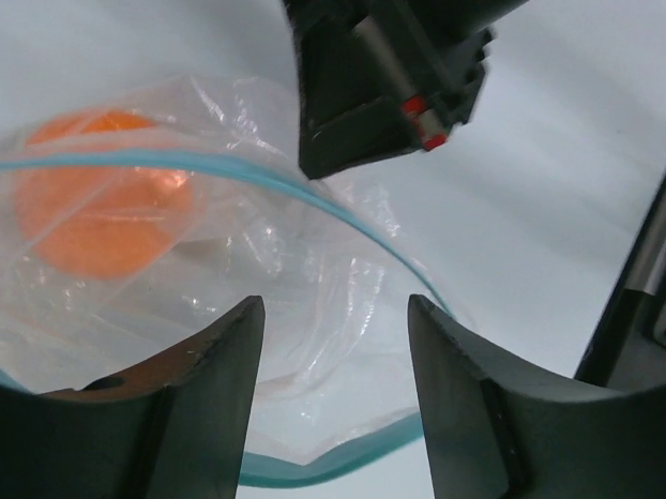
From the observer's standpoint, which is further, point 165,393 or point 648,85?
point 648,85

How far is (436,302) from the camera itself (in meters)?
0.292

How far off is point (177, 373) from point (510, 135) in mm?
289

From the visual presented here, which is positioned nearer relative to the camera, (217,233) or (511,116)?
(217,233)

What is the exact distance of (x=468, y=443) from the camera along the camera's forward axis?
81 millimetres

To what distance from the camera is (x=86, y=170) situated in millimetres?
227

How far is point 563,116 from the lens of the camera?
308 millimetres

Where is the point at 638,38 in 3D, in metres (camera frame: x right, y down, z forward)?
(0.237, -0.164, 0.319)

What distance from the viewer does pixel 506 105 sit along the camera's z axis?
296mm

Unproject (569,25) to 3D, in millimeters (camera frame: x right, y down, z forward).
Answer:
(174, -165, 303)

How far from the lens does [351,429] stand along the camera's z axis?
281 mm

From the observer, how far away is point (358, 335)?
278 mm

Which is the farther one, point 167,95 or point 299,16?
point 167,95

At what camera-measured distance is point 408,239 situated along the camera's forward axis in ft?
0.929

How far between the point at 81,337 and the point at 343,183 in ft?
0.588

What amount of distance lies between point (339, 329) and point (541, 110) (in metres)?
0.216

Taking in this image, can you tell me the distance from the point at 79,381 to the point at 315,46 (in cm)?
22.2

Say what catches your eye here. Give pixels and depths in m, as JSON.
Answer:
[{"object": "orange fruit", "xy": [99, 194], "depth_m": 0.230}]
